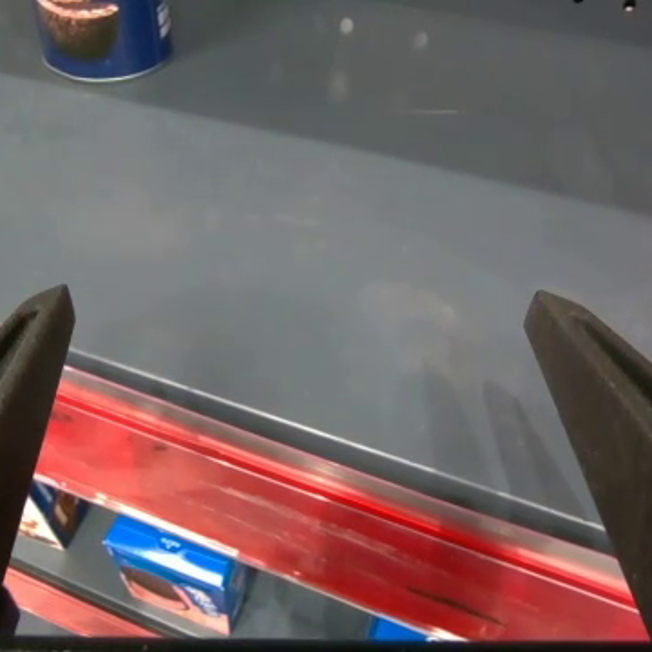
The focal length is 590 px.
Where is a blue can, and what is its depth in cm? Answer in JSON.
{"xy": [105, 38], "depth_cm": 25.6}
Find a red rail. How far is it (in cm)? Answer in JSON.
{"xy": [479, 580], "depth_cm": 15.1}
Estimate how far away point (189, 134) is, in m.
0.242
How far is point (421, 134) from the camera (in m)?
0.242
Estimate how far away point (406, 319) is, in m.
0.181
